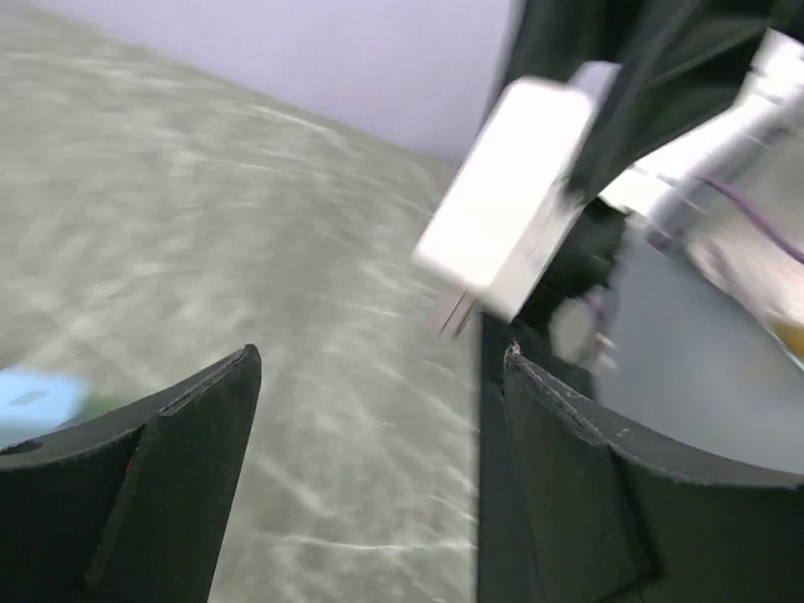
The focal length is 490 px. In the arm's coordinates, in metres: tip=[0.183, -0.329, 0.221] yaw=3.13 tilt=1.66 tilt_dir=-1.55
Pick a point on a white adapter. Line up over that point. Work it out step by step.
White adapter: pixel (504, 219)
Going straight down, the gripper lands at: (281, 569)
Gap right in the picture ~ 0.019 m
Gap up in the picture ~ 0.015 m
Picture right, in the arm's axes = (cos(yaw), sin(yaw)) = (cos(3.13), sin(3.13)) = (-1.000, 0.012)
Picture up, in the arm's axes = (-sin(yaw), cos(yaw)) = (-0.012, -1.000)
Move = gap right * picture right + gap up * picture up = 0.019 * (-1.000, 0.012) + 0.015 * (-0.012, -1.000) = (-0.019, -0.015) m
Target = tip + move = (0.183, -0.329) + (-0.019, -0.015) = (0.164, -0.344) m
Distance to move = sqrt((-0.019)**2 + (-0.015)**2) = 0.024 m
Lined up before the move (within 0.02 m)? 0.024 >= 0.02, so no
